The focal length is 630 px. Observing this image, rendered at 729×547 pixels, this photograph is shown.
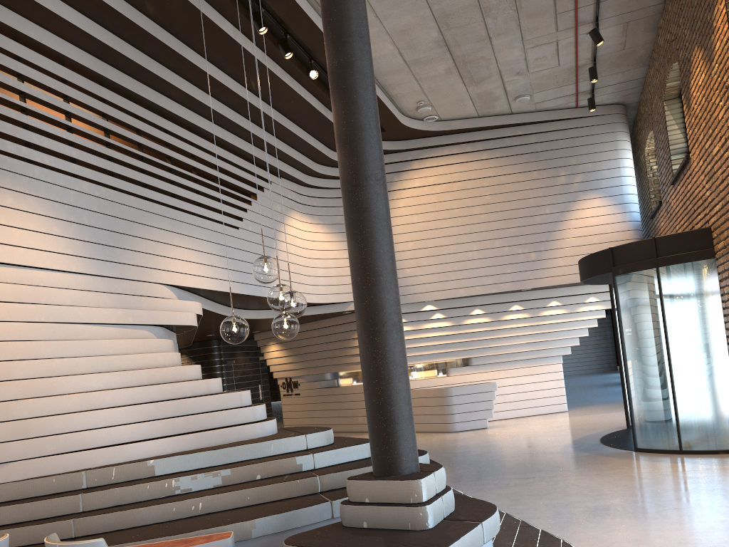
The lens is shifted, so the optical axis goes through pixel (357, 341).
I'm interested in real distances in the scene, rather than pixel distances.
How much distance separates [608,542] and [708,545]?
0.69 meters

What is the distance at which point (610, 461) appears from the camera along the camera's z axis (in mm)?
7961

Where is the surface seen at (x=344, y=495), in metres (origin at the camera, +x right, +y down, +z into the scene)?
(-0.12, 1.47, 5.98)

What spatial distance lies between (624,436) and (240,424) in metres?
6.15

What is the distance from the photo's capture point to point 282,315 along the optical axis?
3.77m

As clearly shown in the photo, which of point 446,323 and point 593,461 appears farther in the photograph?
point 446,323

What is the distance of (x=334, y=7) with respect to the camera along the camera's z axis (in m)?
4.98

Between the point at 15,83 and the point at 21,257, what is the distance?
178 centimetres

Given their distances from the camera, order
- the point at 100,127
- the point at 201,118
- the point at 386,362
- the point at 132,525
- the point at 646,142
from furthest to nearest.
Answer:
the point at 646,142, the point at 201,118, the point at 100,127, the point at 132,525, the point at 386,362

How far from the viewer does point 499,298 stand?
13.2 meters

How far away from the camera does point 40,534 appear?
5.34 m

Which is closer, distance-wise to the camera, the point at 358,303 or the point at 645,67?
the point at 358,303

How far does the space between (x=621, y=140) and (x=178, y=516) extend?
1110cm

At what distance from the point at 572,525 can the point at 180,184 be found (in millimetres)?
6560

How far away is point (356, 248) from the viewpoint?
4.93 m

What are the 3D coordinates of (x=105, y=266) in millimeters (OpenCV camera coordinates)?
(-2816, -834, 7008)

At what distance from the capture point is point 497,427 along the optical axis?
12.6 meters

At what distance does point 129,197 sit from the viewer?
24.7ft

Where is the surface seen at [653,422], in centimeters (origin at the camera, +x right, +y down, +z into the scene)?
(387, 105, 818)

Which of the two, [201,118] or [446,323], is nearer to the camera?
[201,118]

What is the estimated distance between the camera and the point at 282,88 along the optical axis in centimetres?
931

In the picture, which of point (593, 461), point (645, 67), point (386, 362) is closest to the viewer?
point (386, 362)

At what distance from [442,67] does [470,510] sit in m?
7.65
